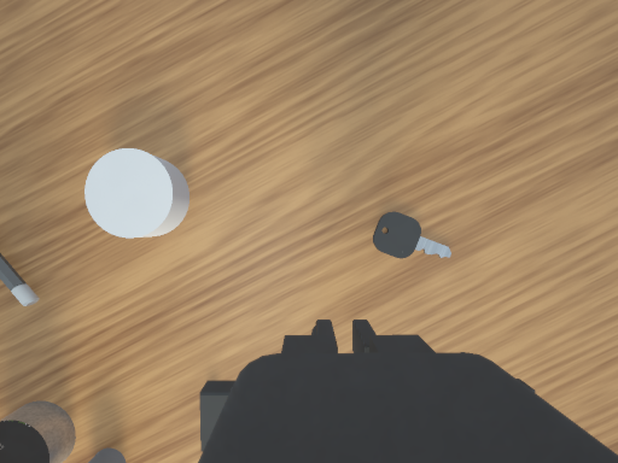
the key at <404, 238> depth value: 14.0 centimetres
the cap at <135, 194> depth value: 12.8 centimetres
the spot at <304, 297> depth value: 14.6 centimetres
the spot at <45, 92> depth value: 14.6 centimetres
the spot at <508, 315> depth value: 14.3 centimetres
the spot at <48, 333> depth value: 15.0 centimetres
